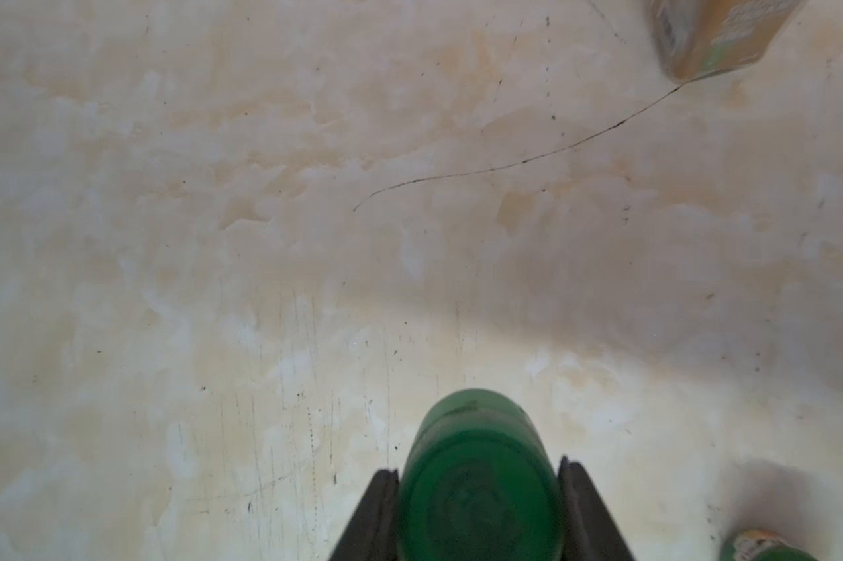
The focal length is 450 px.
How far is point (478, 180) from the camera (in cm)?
21.6
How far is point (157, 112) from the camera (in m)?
0.25
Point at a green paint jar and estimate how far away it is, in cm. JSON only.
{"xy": [480, 499], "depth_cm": 8.3}
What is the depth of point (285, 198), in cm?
22.9
